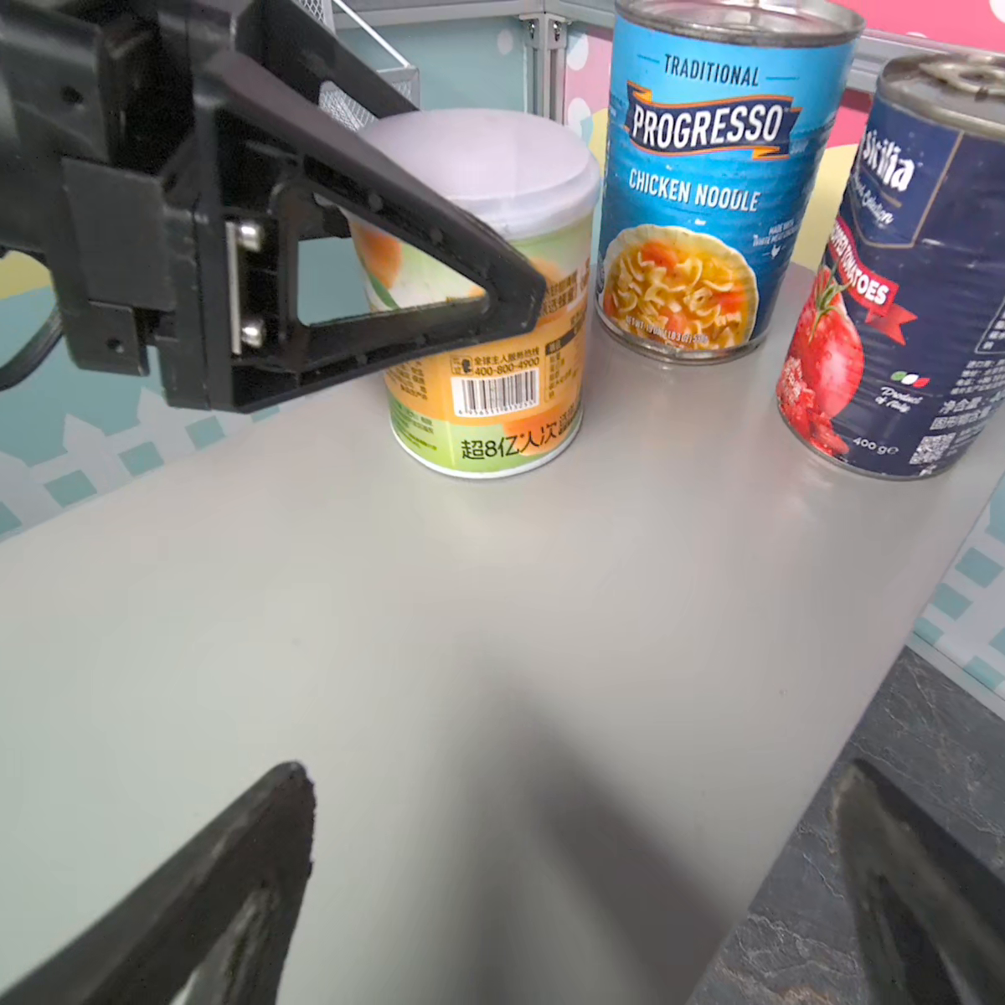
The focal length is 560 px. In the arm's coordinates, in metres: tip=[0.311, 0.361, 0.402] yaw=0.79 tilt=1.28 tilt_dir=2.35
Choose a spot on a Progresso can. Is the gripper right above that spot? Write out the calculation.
Progresso can: pixel (714, 174)
Spot straight below the gripper: (555, 872)
Offset right in the image ≈ 0.048 m
Offset up in the image ≈ 0.173 m
Image right, in the arm's axes = (cos(yaw), sin(yaw)) = (cos(0.79), sin(0.79)) = (0.704, 0.710)
Image up, in the arm's axes = (-sin(yaw), cos(yaw)) = (-0.710, 0.704)
Move = offset right × image right + offset up × image up = 0.048 × (0.704, 0.710) + 0.173 × (-0.710, 0.704) = (-0.089, 0.156) m
Goal = tip + move = (0.311, 0.361) + (-0.089, 0.156) = (0.222, 0.517) m
Length of the move = √((-0.089)² + 0.156²) = 0.180 m
Lined up (within 0.02 m)? 0.180 ≥ 0.02, so no
